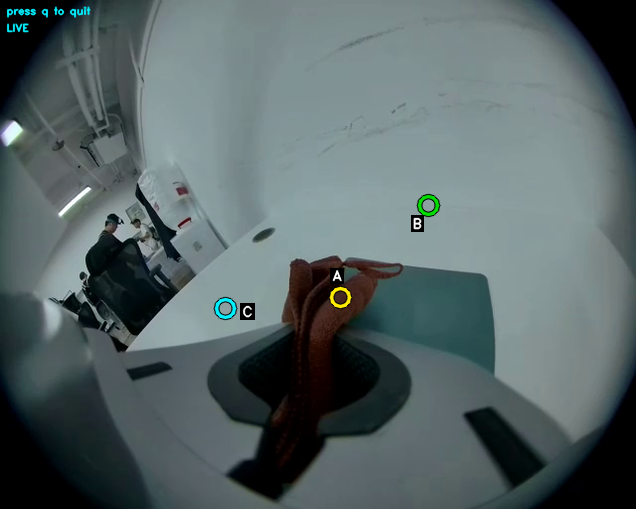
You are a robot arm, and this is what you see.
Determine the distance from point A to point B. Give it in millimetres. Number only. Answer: 256
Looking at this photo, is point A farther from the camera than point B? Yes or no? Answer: No.
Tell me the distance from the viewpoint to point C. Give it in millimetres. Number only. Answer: 216
